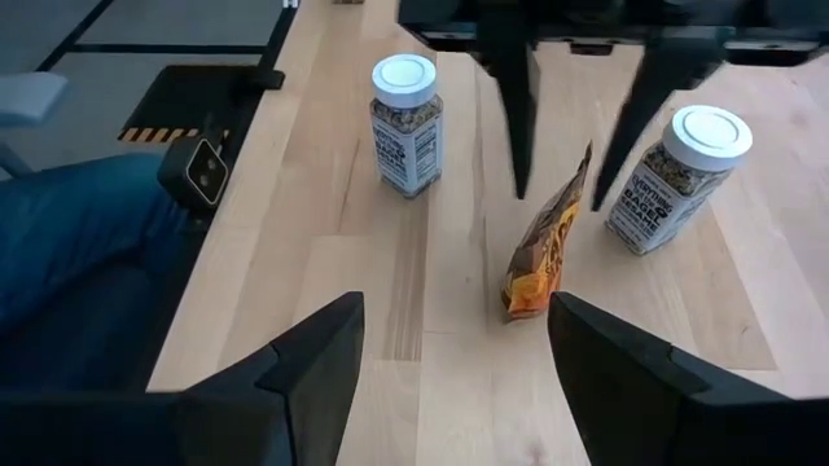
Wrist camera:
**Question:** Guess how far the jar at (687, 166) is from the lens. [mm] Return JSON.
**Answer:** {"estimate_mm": 252}

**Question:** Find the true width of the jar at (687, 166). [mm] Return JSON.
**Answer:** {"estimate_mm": 49}

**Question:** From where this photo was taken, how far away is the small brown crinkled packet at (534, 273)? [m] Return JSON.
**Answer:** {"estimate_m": 0.239}

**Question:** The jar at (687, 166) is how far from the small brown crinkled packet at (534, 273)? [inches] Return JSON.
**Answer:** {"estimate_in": 4.6}

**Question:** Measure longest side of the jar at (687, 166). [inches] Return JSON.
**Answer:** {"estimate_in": 4.3}

